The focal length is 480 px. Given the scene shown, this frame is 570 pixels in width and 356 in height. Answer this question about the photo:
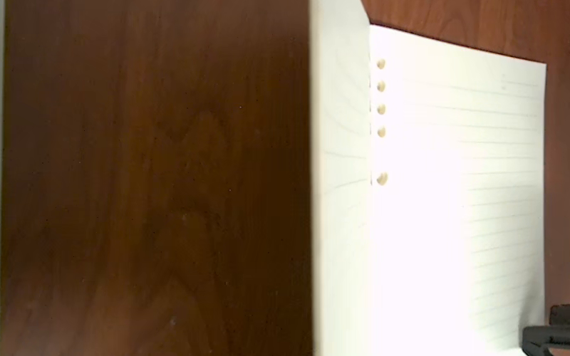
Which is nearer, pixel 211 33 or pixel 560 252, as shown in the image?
pixel 211 33

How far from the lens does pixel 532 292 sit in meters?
0.287

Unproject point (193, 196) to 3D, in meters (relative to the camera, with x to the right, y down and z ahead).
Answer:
(-0.031, 0.006, 0.170)

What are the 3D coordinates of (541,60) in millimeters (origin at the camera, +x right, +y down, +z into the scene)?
(162, -69, 288)

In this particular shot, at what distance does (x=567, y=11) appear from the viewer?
1.002 feet

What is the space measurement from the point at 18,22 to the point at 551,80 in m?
0.291

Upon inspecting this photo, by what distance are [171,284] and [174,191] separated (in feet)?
0.096

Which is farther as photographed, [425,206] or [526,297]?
[526,297]

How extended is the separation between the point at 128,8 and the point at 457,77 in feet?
0.535

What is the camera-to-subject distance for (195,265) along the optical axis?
0.171m

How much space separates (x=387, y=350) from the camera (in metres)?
0.218

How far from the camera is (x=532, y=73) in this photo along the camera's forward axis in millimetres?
282

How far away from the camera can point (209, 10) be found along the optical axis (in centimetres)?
17.2

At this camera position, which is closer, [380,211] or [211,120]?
[211,120]

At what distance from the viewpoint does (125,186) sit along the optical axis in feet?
0.519

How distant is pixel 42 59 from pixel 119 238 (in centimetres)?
5.5

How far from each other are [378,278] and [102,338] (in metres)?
0.114

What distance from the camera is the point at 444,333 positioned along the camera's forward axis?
24.1 centimetres

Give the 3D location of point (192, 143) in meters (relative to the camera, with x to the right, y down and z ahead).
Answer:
(-0.031, -0.011, 0.170)

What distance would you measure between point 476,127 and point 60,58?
20.0 centimetres

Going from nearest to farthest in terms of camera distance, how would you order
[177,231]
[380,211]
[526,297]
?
1. [177,231]
2. [380,211]
3. [526,297]

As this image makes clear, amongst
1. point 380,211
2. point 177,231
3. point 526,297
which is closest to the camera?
point 177,231

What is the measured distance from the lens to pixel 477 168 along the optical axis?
0.254m
